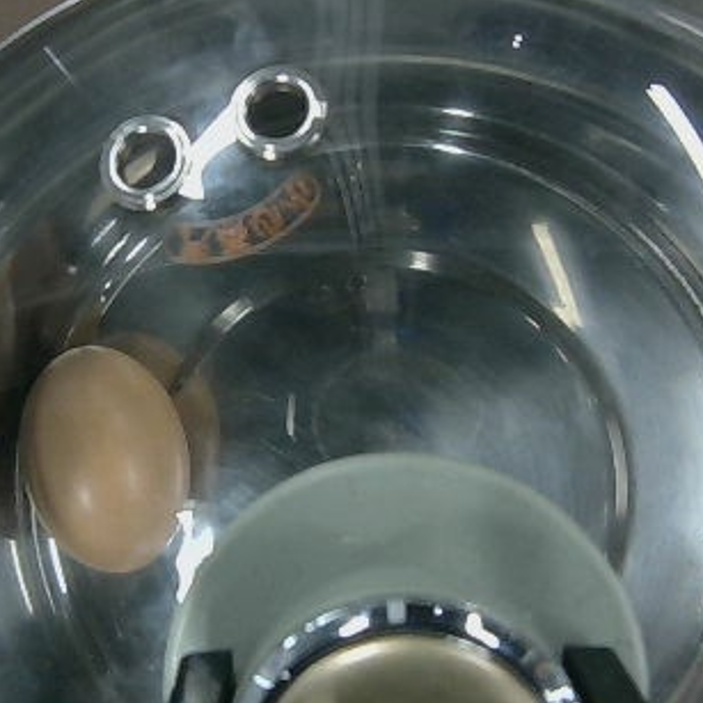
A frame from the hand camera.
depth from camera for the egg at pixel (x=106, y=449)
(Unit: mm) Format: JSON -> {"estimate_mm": 259}
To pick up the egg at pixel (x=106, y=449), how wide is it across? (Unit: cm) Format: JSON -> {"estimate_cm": 4.1}
